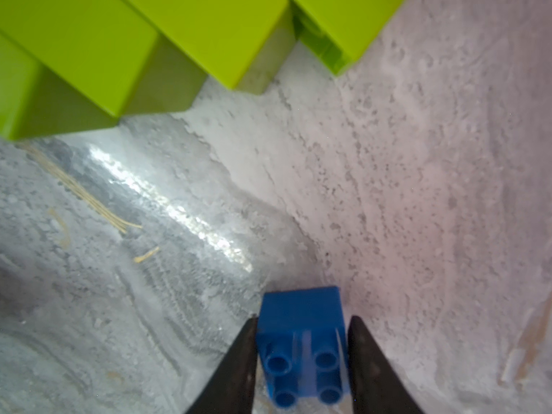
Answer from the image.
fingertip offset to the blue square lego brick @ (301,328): Left 0.00 m / up 0.01 m / back 0.01 m
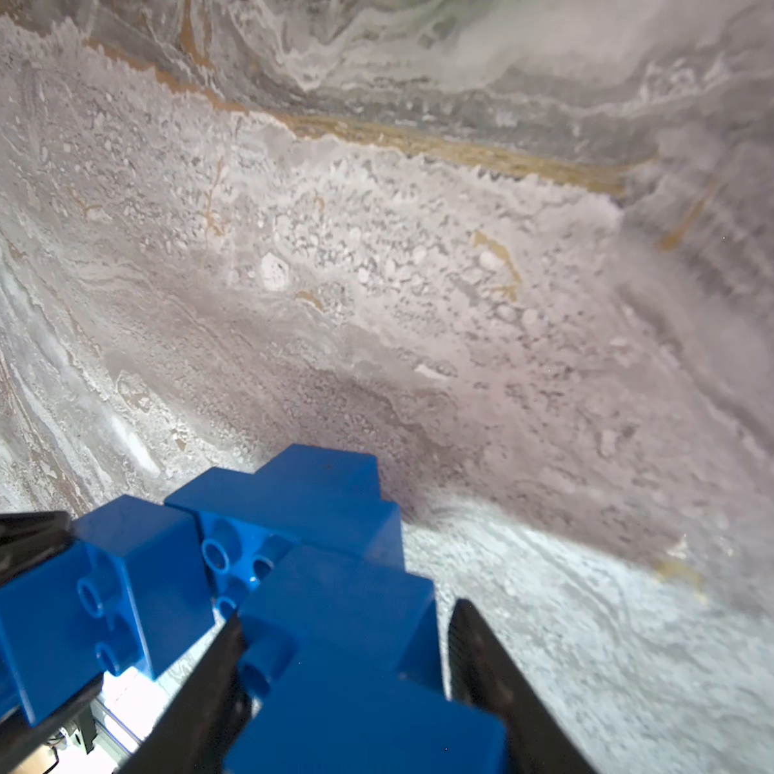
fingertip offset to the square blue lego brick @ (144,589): Left 0.05 m / up 0.00 m / forward 0.01 m
